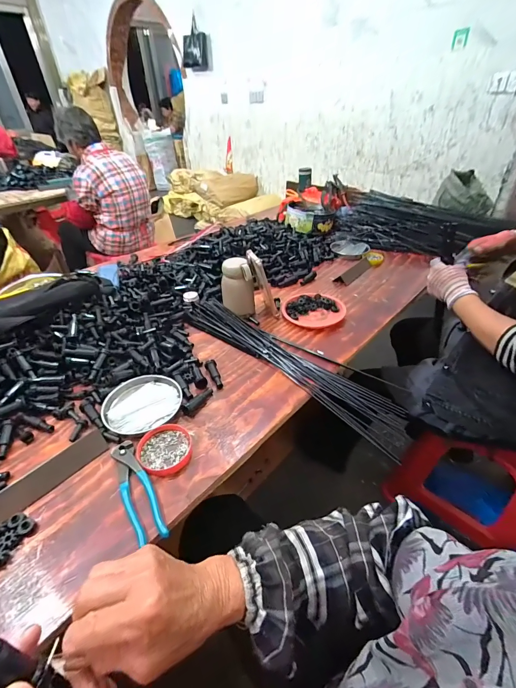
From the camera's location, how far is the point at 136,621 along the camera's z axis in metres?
0.22

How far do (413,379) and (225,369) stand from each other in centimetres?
53.6

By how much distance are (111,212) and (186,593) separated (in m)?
1.95

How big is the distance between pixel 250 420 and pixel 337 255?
809mm

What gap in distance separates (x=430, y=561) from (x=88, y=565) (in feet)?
1.25

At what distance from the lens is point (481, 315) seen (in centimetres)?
66.3

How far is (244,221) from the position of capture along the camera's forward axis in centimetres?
147.3

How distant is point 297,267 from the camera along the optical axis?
3.347 feet

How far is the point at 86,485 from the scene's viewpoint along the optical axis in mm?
461

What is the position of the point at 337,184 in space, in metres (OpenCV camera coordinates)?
(0.393, -0.782, 1.547)

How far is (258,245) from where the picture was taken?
104.8 cm

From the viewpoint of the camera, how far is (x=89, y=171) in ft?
5.44

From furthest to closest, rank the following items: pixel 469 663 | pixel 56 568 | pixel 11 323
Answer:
pixel 11 323 > pixel 56 568 > pixel 469 663

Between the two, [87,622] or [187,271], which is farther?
[187,271]

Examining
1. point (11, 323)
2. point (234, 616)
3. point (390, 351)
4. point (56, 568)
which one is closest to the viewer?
point (234, 616)

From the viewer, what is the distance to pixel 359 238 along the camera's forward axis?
1230 millimetres

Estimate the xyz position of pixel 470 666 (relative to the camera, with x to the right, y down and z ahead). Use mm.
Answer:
(132, 200, 195)

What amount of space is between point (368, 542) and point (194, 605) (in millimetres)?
171

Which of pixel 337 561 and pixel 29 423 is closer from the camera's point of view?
pixel 337 561

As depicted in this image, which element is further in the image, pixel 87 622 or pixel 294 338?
pixel 294 338

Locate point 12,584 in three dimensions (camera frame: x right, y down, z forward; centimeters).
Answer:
(-28.8, 28.2, 36.9)

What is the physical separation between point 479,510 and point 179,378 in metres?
1.17

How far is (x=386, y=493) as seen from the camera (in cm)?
118.5
